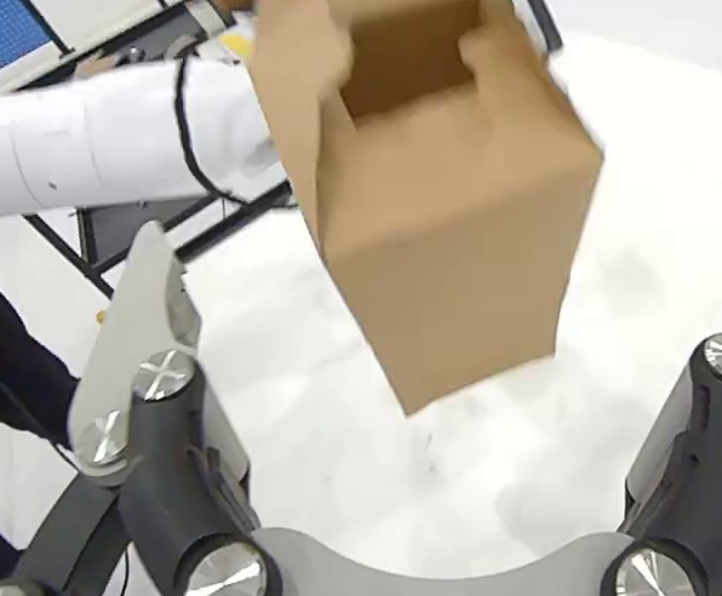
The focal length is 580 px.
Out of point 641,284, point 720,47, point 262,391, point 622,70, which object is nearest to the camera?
point 641,284

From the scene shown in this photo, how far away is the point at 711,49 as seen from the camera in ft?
5.01

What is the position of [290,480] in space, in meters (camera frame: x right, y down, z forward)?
(-0.050, 0.126, 0.450)

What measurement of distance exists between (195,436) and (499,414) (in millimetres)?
340

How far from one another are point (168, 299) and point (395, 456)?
33.3 cm

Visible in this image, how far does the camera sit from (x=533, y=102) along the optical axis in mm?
148

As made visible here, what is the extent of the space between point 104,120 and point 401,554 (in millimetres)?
317

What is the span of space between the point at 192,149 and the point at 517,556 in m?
0.30

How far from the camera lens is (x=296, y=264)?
60.1 cm

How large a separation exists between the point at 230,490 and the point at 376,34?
142 millimetres

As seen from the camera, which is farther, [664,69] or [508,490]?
[664,69]

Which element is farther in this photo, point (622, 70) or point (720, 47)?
point (720, 47)

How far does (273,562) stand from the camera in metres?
0.07

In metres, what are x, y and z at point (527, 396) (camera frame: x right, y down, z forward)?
(0.108, 0.070, 0.402)

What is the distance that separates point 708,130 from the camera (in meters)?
0.47

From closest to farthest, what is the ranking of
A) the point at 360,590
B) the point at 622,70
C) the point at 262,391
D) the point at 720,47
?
the point at 360,590 < the point at 262,391 < the point at 622,70 < the point at 720,47

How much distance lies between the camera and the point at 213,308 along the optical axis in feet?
2.01

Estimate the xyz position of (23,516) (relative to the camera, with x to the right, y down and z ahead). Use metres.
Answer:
(-0.723, 0.464, 1.485)

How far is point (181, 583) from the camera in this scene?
7.1 centimetres

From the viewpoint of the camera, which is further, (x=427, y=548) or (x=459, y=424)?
(x=459, y=424)

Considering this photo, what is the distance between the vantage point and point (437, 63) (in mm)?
184

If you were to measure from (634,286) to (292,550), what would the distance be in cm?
39.8

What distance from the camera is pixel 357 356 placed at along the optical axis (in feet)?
1.62
